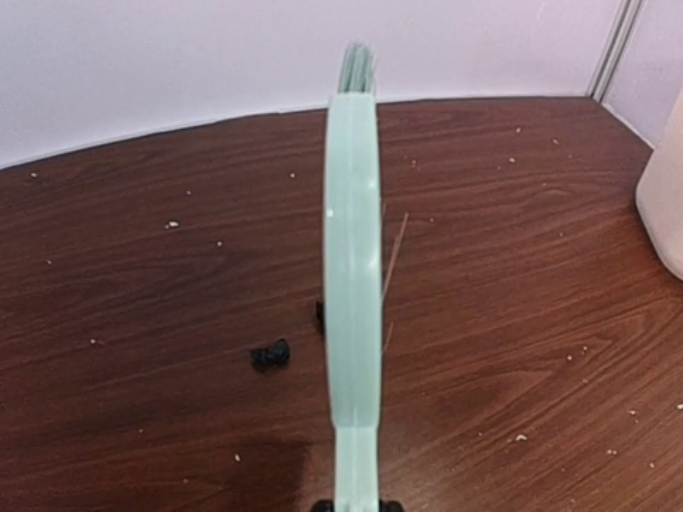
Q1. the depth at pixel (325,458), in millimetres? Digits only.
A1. 299

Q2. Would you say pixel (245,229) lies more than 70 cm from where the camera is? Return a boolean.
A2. False

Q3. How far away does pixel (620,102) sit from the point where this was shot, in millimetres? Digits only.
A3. 765

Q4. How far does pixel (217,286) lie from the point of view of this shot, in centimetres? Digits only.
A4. 39.1

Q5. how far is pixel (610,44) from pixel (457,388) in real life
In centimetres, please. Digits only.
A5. 75.2

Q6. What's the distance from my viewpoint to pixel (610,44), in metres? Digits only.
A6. 0.732

